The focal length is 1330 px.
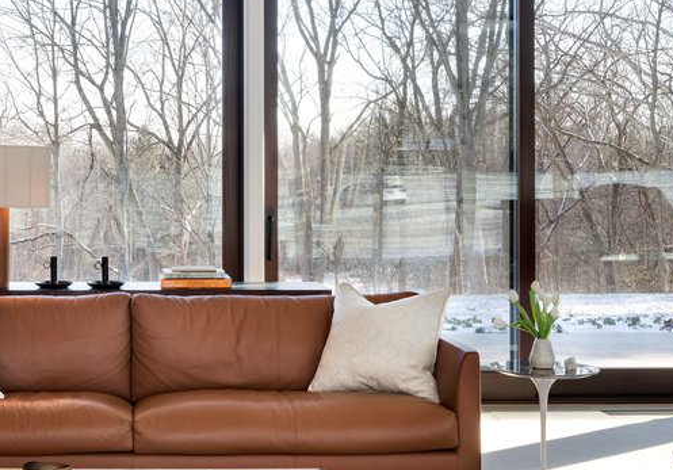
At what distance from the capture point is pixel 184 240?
743 cm

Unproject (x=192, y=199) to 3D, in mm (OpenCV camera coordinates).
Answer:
(-805, -198, 7434)

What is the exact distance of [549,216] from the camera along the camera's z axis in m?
7.73

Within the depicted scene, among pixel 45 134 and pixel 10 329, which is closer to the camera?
pixel 10 329

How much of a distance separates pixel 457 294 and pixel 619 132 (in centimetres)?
129

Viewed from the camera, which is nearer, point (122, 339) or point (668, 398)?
point (122, 339)

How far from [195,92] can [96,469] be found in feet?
12.7

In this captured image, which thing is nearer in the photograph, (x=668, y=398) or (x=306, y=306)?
(x=306, y=306)

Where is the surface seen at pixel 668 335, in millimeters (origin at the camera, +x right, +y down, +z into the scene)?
(1879, 581, 7819)

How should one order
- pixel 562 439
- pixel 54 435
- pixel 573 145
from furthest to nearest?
pixel 573 145
pixel 562 439
pixel 54 435

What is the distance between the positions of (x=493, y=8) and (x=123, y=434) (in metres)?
3.89

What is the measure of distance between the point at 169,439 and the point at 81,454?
0.33 metres

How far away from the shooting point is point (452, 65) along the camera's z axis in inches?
301

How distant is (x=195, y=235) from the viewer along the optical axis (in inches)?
293

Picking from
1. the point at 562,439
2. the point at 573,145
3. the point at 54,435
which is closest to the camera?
the point at 54,435

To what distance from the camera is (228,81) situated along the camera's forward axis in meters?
7.48

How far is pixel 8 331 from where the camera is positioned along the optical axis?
204 inches

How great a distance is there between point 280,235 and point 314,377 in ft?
7.76

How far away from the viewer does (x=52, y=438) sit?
15.2 ft

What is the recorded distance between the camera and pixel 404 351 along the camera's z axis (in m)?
5.07

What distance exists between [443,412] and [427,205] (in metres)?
2.88

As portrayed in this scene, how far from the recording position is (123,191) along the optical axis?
7.38 m

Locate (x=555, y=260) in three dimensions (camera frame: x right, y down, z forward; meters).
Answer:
(1.23, 0.15, 7.72)
